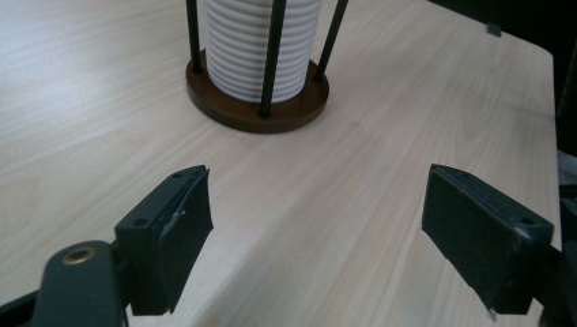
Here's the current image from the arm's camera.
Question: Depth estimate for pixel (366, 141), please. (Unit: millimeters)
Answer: Pixel (366, 141) sits about 216 mm away.

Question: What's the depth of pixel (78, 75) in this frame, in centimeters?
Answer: It's 20.1 cm away.

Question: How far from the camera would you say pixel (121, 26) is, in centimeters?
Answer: Looks like 25.3 cm.

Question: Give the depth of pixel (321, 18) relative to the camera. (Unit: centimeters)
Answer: 35.0 cm or so.

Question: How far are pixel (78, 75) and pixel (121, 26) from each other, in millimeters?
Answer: Close to 78 mm.

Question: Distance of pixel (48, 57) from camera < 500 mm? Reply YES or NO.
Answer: YES

